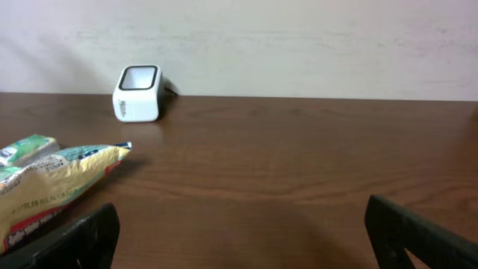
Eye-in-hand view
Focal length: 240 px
the package @ (40, 187) along-axis offset from fingertips = 12.9 cm
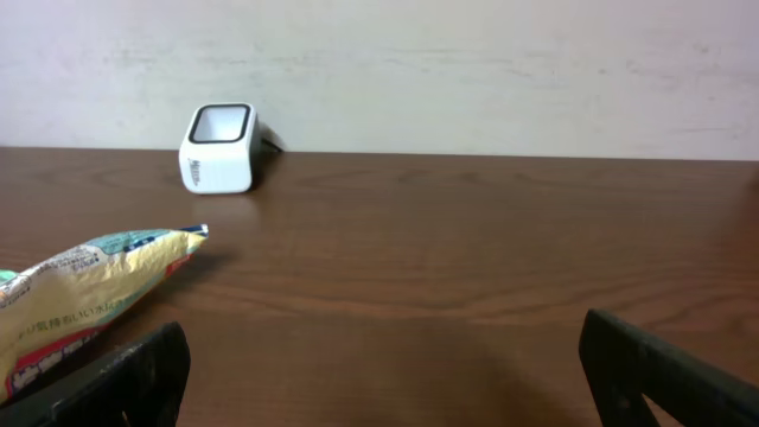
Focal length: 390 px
the pale yellow plastic snack bag @ (64, 298) along-axis offset from fingertips = 12.9 cm
